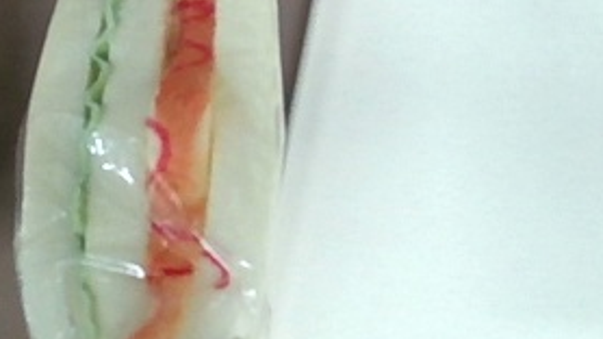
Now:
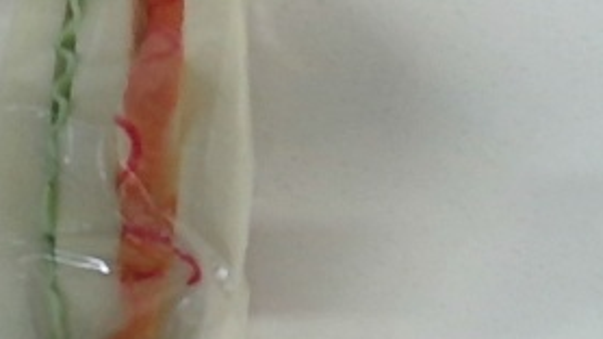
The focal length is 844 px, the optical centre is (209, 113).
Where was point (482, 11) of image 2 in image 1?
out of view
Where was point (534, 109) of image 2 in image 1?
out of view
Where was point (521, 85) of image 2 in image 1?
out of view
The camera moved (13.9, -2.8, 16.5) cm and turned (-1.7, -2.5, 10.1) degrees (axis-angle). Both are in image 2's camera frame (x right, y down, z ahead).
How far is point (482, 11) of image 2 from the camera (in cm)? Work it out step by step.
Same point in image 1: out of view, so can't triangulate
Depth by eye ≈ 19.4 cm
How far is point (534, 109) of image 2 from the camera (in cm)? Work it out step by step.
Same point in image 1: out of view, so can't triangulate
Depth by eye ≈ 20.2 cm
